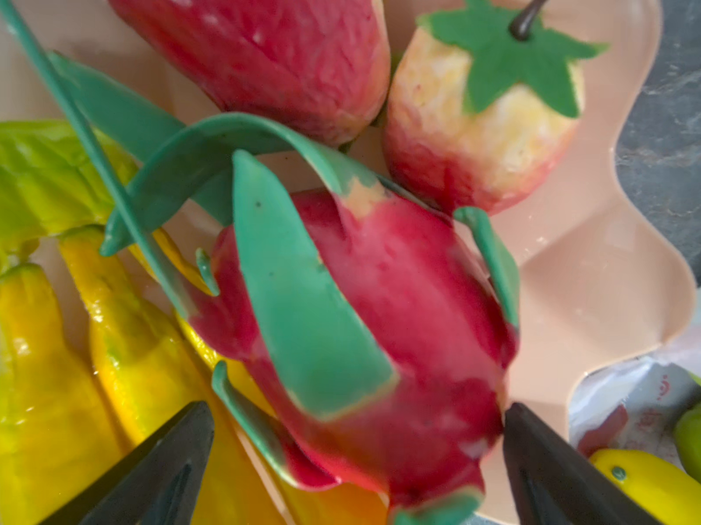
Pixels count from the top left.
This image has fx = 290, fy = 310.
Between the surface at 72,228 and the surface at 599,492, what's closest to the camera?
the surface at 599,492
What is the depth value of the dragon fruit seen at 381,318?
7 centimetres
What's the distance between the blotchy red-and-cream fruit seen at 472,136 and the wrinkled red fruit seen at 267,59?
5 centimetres
ok so the wrinkled red fruit seen at 267,59 and the surface at 567,404, which one is further away from the camera in this shot
the surface at 567,404
is the blotchy red-and-cream fruit seen at 472,136 further away than 10 centimetres from cam
no
Which is closer to the camera if you compare the surface at 139,412 and the surface at 144,32?
the surface at 144,32
